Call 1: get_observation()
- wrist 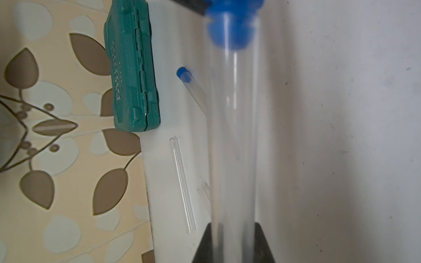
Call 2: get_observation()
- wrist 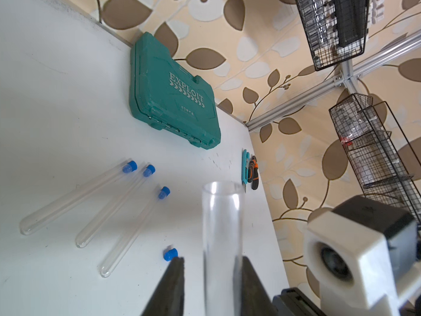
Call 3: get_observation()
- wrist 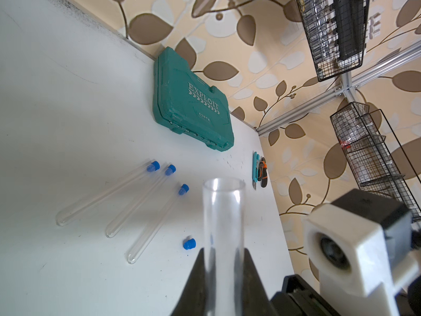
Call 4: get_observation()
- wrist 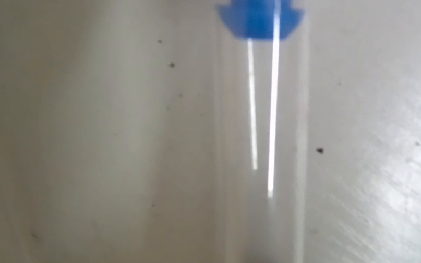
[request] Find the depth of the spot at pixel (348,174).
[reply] The spot at pixel (348,174) sits about 8.3 centimeters away.
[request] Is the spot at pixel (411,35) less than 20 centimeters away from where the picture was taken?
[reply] Yes.
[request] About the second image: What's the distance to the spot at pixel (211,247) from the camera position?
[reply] About 7.8 centimeters from the camera.
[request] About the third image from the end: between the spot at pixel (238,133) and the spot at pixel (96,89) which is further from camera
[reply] The spot at pixel (238,133) sits farther back.
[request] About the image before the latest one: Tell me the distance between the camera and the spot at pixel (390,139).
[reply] Approximately 57.6 centimeters.
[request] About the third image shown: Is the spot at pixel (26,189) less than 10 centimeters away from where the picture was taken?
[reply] No.
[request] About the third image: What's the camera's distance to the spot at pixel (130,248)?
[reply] 27.2 centimeters or so.
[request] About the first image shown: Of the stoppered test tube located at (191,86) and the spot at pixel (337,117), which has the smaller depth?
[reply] The spot at pixel (337,117) is closer.
